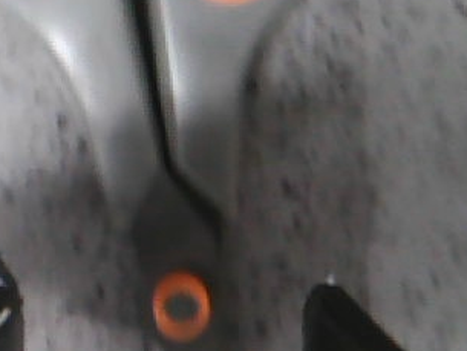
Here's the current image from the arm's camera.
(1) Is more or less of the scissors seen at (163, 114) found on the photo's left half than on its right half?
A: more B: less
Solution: A: more
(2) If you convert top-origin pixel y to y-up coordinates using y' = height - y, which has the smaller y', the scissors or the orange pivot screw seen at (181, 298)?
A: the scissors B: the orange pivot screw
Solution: B: the orange pivot screw
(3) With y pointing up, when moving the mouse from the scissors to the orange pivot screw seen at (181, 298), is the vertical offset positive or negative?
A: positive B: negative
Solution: B: negative
